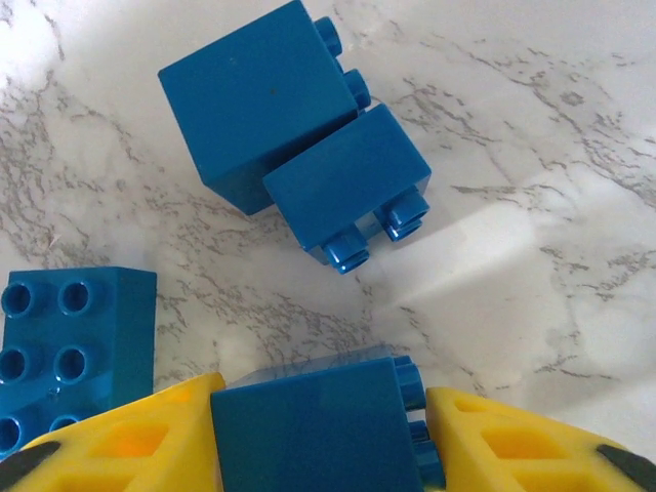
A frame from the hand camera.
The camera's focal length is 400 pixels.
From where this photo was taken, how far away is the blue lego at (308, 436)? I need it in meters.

0.077 m

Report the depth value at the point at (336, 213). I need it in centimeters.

8.5 cm

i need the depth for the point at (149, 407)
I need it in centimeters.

7.7 cm

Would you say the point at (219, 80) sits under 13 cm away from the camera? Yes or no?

yes

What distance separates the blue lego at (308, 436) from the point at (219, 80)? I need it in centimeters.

7.9 cm

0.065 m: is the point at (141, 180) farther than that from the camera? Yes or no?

yes

